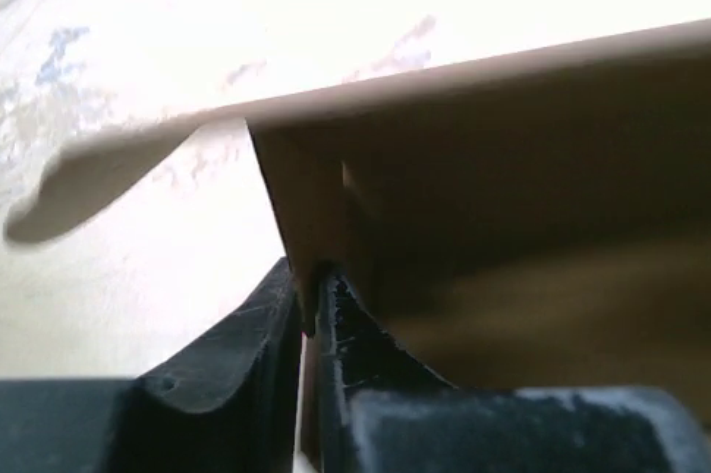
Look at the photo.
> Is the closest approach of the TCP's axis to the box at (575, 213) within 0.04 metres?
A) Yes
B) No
B
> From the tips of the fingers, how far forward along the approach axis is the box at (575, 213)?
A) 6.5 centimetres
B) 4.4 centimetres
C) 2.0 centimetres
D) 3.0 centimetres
D
